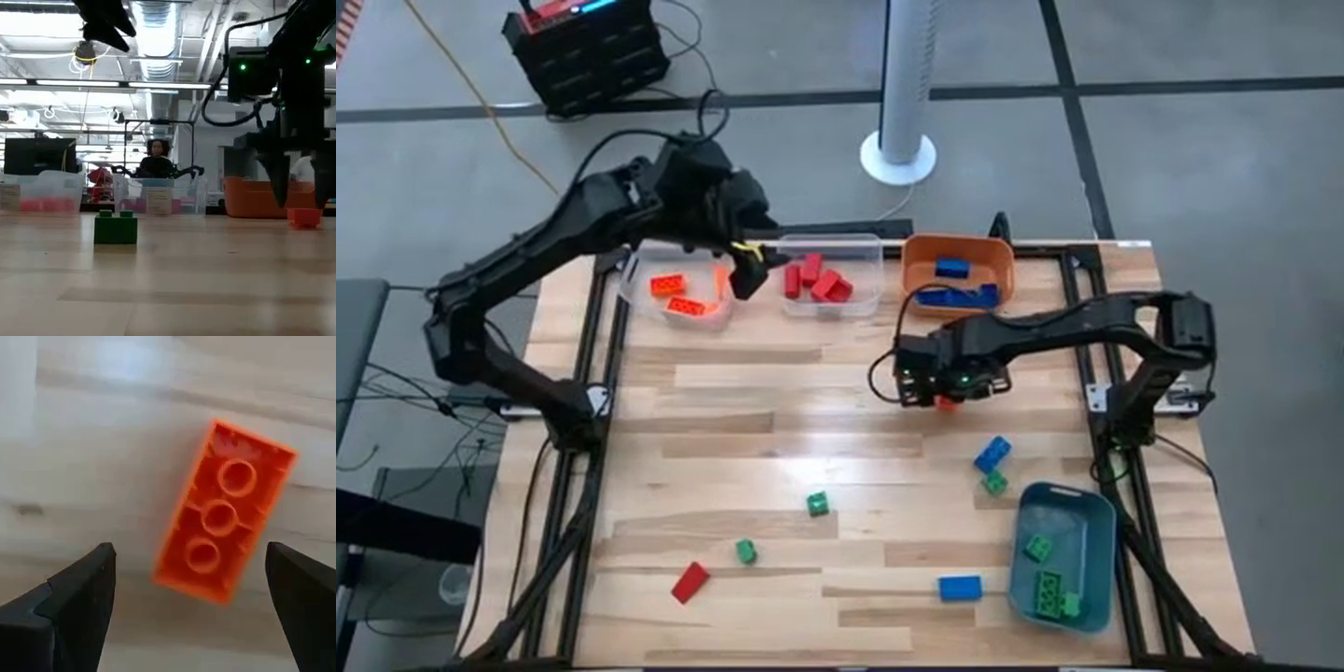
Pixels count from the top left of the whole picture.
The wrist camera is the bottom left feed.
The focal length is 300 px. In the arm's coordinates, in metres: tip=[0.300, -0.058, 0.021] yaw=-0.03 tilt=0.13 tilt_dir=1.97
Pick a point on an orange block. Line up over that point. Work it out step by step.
Orange block: at (223, 528)
Spot straight below the gripper: (188, 551)
Error right in the picture ≈ 0.013 m
Error up in the picture ≈ 0.009 m
Picture right, in the arm's axes = (cos(yaw), sin(yaw)) = (cos(-0.03), sin(-0.03)) = (1.000, -0.030)
Picture up, in the arm's axes = (-sin(yaw), cos(yaw)) = (0.030, 1.000)
Move = error right × picture right + error up × picture up = 0.013 × (1.000, -0.030) + 0.009 × (0.030, 1.000) = (0.013, 0.009) m
Target = tip + move = (0.300, -0.058) + (0.013, 0.009) = (0.313, -0.049) m
Distance to move = √(0.013² + 0.009²) = 0.016 m
Lined up already (within 0.02 m)? 0.016 < 0.02, so yes
